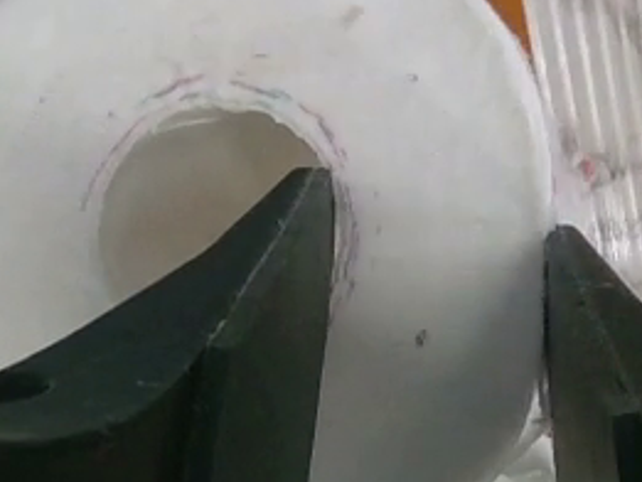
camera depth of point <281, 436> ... 124 mm
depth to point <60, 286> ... 158 mm
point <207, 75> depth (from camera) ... 148 mm
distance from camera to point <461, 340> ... 149 mm
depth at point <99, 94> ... 152 mm
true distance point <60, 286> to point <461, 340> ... 62 mm
